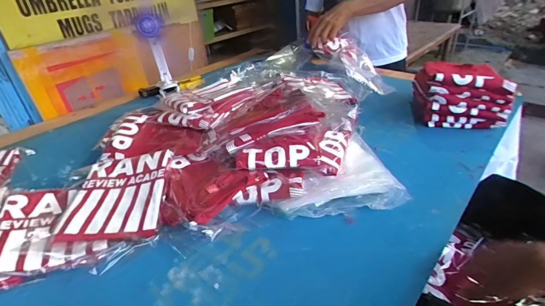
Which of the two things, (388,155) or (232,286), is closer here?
(232,286)

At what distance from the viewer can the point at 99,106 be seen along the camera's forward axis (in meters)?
1.210

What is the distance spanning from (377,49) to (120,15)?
1107 mm

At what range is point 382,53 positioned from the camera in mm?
1407

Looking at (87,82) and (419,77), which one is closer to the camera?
(419,77)

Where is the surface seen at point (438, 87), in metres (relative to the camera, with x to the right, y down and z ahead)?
(0.429, -0.169, 0.812)

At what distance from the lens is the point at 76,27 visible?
120.5 cm

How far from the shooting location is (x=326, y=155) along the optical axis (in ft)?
2.338

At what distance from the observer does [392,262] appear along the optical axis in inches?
20.86

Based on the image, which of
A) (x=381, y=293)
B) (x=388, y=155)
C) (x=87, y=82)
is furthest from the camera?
(x=87, y=82)

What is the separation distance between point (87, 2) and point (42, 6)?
0.507 feet

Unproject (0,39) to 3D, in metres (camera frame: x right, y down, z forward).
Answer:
(-0.926, -0.386, 1.066)

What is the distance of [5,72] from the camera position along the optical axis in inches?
43.79

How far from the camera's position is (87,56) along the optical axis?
49.34 inches

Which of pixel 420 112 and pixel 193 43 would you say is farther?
pixel 193 43

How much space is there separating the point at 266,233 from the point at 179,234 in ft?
0.544

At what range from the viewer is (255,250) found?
0.555 metres

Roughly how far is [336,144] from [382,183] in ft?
0.544

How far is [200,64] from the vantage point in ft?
5.392

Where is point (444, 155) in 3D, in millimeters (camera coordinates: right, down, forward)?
(407, 5, 741)

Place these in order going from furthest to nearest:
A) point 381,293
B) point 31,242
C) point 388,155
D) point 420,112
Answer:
point 420,112 → point 388,155 → point 31,242 → point 381,293

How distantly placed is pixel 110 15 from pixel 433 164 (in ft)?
4.312

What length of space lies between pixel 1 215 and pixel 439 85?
102.3 centimetres
